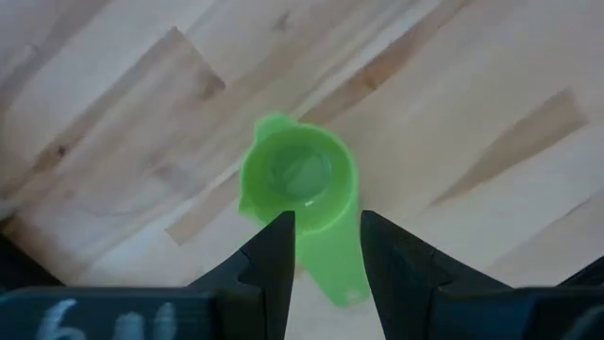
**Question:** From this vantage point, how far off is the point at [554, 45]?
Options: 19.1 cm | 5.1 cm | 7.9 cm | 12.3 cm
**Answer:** 19.1 cm

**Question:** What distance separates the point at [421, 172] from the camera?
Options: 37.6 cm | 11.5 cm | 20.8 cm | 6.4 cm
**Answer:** 20.8 cm

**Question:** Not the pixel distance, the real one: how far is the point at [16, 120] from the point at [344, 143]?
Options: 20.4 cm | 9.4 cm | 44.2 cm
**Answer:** 20.4 cm

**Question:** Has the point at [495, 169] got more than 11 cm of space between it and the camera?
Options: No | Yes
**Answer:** Yes

